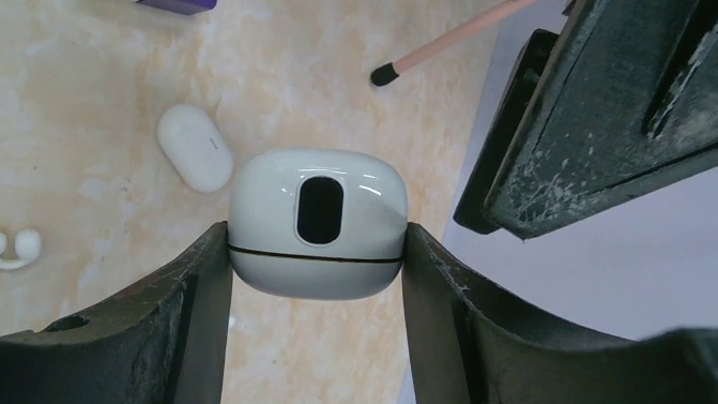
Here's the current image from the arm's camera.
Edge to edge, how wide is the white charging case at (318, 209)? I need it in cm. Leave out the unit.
5.0
